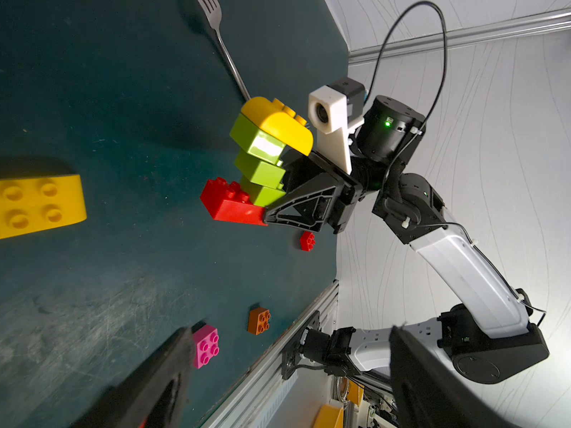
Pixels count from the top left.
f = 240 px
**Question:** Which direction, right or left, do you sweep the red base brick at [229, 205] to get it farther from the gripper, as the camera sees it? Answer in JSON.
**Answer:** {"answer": "left"}

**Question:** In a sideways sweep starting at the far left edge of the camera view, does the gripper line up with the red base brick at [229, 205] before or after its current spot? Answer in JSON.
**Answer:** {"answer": "before"}

